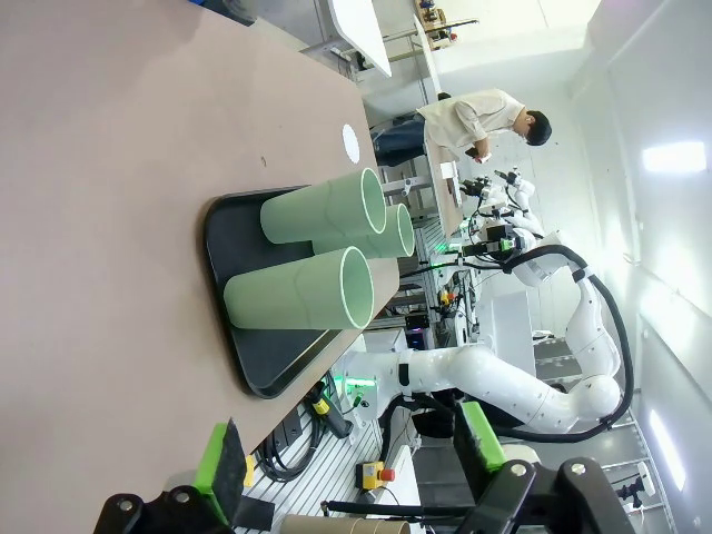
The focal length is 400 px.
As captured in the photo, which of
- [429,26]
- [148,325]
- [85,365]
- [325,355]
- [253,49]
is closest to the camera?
[85,365]

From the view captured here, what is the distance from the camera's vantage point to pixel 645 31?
7.546 feet

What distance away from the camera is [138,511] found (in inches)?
3.18

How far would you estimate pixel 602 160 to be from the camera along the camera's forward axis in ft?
12.495

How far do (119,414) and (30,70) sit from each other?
12.01 inches

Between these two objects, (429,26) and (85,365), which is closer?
(85,365)

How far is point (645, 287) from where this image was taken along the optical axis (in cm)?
324.1

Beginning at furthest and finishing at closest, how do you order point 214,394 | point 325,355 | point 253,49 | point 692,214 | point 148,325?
point 692,214, point 325,355, point 253,49, point 214,394, point 148,325

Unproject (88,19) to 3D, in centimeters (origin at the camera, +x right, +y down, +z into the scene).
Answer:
(-25.4, -24.9, 27.5)

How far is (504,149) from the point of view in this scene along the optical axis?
4228 millimetres

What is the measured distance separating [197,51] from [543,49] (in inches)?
165.30

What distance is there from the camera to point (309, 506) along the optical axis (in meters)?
0.819

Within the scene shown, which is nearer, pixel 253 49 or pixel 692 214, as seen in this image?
pixel 253 49

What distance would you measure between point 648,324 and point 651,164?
62.67 inches

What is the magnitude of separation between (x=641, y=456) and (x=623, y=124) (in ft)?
10.873

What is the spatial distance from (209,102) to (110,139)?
18.0cm

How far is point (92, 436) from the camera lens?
266 mm

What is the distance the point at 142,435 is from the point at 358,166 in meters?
0.841

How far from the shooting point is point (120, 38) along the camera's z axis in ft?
1.045

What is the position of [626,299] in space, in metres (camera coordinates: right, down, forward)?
(3.023, 0.261, 3.677)

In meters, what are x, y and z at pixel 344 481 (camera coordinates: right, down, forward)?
(-0.013, 0.541, 0.972)

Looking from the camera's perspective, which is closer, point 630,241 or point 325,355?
point 325,355

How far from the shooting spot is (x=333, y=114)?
0.886 metres
